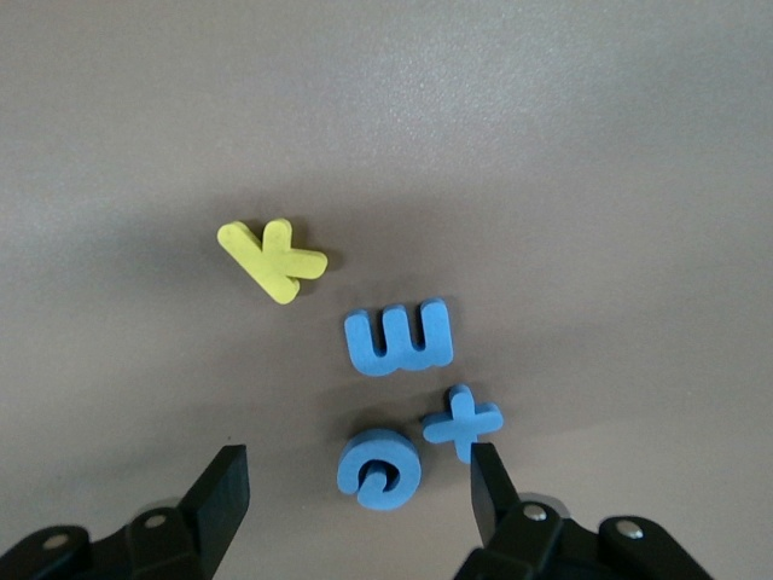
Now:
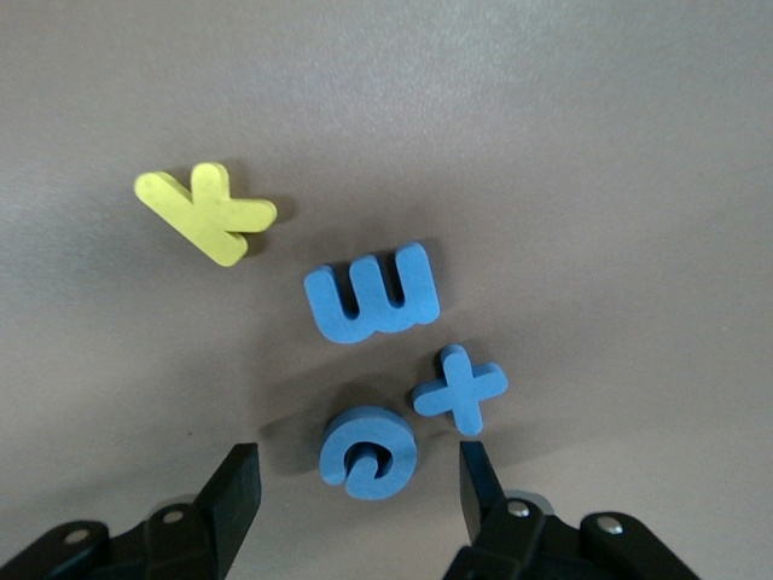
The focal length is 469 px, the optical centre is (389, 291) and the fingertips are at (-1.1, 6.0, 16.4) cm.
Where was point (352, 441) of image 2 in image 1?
[367, 458]
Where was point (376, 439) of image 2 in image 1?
[387, 458]
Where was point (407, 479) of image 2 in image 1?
[411, 494]
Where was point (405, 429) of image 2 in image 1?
[413, 452]
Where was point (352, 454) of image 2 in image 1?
[365, 469]
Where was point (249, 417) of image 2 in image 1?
[281, 428]
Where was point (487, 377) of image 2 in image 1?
[486, 415]
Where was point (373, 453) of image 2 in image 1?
[384, 470]
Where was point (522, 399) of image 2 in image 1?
[515, 434]
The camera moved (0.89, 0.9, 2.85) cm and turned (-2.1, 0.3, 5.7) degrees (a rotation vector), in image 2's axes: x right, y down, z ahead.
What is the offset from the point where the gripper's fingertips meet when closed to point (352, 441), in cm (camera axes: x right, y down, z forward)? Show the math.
In image 1: (367, 458)
Lens distortion: small
Corrected for the turn = (367, 458) rotated by (2.1, -0.3, -5.7) degrees = (380, 440)
Disparity in x = 380 - 352 = 28 px
Pixels from centre = 380 - 389 = -9 px
Depth = (focal length * move right - pixels from centre * move ahead) / disparity = (469 * 0.89 - (-9) * 2.85) / 28 = (417.41 - (-25.65)) / 28 = 443.06 / 28 = 15.8 cm
Right of the camera = (x - centre x) * depth / focal length = (352 - 389) * 15.8 / 469 = -1.2 cm
Down from the camera = (y - centre y) * depth / focal length = (441 - 291) * 15.8 / 469 = 5.1 cm
Offset = (right, down, depth) - fingertips = (-1.2, 5.1, 15.8) - (-1.1, 6.0, 16.4) = (-0.1, -0.9, -0.6) cm
If I closed now, would that point be between the fingertips? yes
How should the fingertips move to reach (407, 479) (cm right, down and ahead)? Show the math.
In image 1: (411, 494)
Lens distortion: small
Corrected for the turn = (411, 494) rotated by (2.1, -0.3, -5.7) degrees = (427, 471)
Disparity in x = 427 - 407 = 20 px
Pixels from centre = 427 - 389 = 38 px
Depth = (focal length * move right - pixels from centre * move ahead) / disparity = (469 * 0.89 - 38 * 2.85) / 20 = (417.41 - 108.3) / 20 = 309.11 / 20 = 15.5 cm
Right of the camera = (x - centre x) * depth / focal length = (407 - 389) * 15.5 / 469 = 0.6 cm
Down from the camera = (y - centre y) * depth / focal length = (479 - 291) * 15.5 / 469 = 6.2 cm
Offset = (right, down, depth) - fingertips = (0.6, 6.2, 15.5) - (-1.1, 6.0, 16.4) = (1.7, 0.2, -0.9) cm
If I closed now, would that point be between the fingertips? yes
